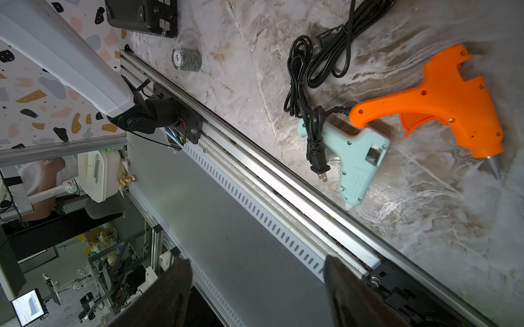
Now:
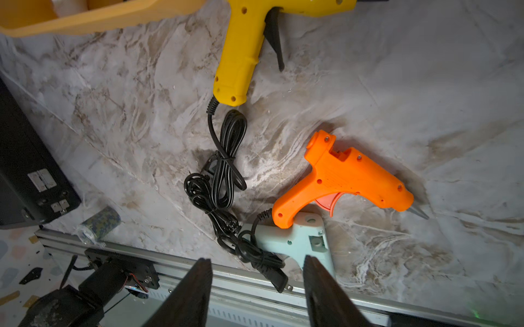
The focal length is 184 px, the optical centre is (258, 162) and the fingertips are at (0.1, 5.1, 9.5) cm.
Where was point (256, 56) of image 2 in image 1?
out of view
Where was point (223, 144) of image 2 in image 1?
[356, 17]
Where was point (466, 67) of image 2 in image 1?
out of view
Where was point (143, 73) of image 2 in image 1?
out of view
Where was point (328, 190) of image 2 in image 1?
[425, 105]
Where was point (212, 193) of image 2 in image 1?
[312, 63]
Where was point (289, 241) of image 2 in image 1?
[350, 141]
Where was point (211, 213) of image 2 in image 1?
[296, 84]
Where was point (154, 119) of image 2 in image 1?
out of view
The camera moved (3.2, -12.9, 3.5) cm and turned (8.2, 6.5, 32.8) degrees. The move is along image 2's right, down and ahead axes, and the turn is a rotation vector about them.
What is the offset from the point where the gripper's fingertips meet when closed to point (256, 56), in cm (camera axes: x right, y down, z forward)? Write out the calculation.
Same point in image 1: out of view, so can't triangulate
Estimated depth ≈ 16.0 cm
Right of the camera ≈ -0.1 cm
Down from the camera ≈ -8.6 cm
From the fingertips = (right, down, depth) - fingertips = (-0.1, -8.6, 16.0) - (0.1, 5.1, 9.5) = (-0.2, -13.7, 6.5) cm
Between the fingers? no
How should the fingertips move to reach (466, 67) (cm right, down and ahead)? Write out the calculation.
Same point in image 1: out of view, so can't triangulate
Estimated depth ≈ 13.5 cm
Right of the camera ≈ 15.4 cm
Down from the camera ≈ -6.5 cm
From the fingertips = (right, down, depth) - fingertips = (15.4, -6.5, 13.5) - (0.1, 5.1, 9.5) = (15.3, -11.6, 4.0) cm
Between the fingers? no
